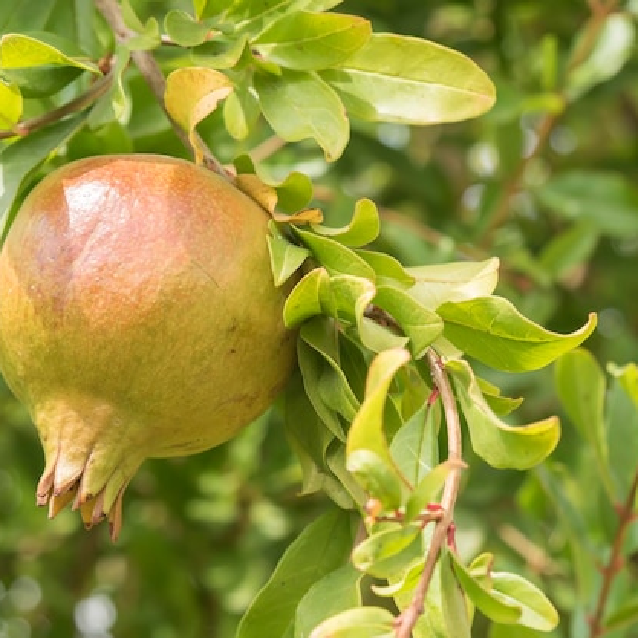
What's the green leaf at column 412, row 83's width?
approximately 23 mm
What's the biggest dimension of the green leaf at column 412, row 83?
approximately 48 mm
